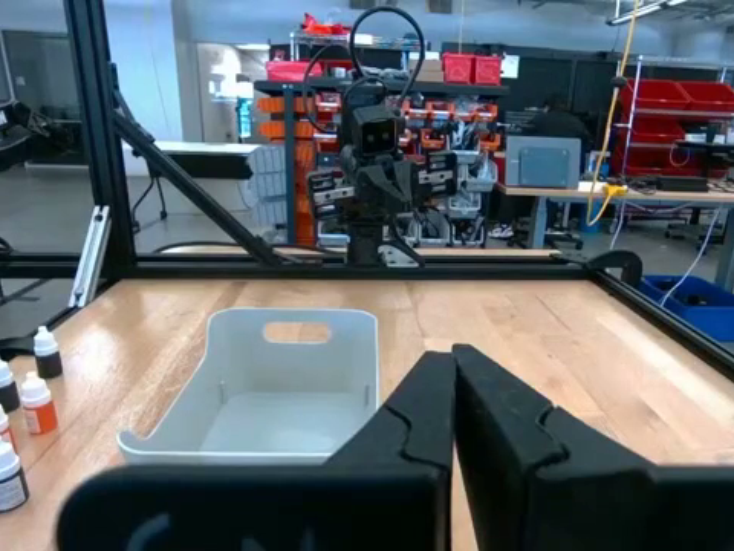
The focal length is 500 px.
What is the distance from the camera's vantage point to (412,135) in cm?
229.7

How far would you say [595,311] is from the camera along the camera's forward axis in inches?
25.46

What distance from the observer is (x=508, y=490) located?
0.214 feet

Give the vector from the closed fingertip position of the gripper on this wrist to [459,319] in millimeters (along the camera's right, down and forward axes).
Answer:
(100, 36, 514)

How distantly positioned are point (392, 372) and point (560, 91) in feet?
15.690

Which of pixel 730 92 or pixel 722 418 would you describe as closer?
pixel 722 418

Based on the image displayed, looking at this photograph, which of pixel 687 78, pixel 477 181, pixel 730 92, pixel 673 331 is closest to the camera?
pixel 673 331

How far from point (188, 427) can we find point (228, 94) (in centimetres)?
486.6

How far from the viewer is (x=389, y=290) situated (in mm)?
724

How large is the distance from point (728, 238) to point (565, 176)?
1.225 metres

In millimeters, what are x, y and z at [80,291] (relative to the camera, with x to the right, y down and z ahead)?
(-368, 21, 663)

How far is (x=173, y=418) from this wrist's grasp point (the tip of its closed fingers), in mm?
282

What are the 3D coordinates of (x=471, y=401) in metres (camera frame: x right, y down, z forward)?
(0.018, 0.021, 0.081)

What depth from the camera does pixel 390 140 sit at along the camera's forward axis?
0.582 metres

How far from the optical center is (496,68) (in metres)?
2.233

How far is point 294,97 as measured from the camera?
253.1cm

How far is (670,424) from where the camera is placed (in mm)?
408

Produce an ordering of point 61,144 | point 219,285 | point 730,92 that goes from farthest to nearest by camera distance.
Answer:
point 730,92
point 61,144
point 219,285

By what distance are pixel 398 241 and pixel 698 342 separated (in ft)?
1.391

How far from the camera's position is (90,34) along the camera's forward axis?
25.37 inches

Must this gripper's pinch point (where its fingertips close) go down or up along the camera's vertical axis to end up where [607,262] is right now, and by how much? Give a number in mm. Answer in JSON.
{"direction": "up", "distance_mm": 40}

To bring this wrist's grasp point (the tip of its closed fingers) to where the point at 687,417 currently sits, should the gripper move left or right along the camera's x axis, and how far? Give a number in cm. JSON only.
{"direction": "right", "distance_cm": 26.7}

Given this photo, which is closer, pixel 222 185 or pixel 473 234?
pixel 473 234

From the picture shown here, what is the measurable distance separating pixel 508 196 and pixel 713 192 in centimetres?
106.3

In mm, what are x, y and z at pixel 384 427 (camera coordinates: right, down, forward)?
(3, 21, 67)

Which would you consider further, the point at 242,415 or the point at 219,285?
the point at 219,285

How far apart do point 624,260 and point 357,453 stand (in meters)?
0.824
